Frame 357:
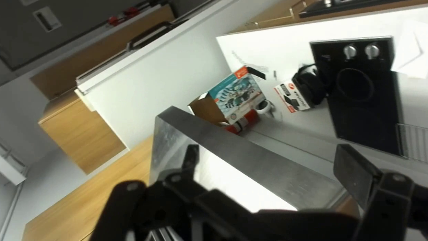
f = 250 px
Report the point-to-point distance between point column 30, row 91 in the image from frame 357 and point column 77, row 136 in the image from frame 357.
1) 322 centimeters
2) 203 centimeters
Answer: 2
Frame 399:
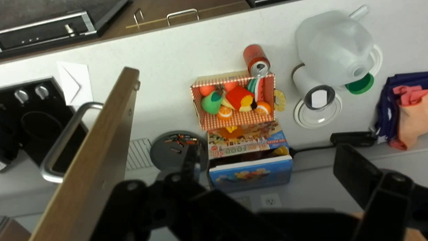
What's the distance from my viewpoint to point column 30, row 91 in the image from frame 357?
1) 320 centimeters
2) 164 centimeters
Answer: 1
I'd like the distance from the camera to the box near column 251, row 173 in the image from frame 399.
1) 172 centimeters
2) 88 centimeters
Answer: 2
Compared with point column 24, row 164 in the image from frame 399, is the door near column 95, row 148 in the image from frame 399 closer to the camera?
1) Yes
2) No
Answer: 1
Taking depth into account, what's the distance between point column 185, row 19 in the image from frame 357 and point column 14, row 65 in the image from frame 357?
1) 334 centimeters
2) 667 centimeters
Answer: 1
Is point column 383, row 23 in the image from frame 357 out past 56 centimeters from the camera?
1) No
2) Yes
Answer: 2
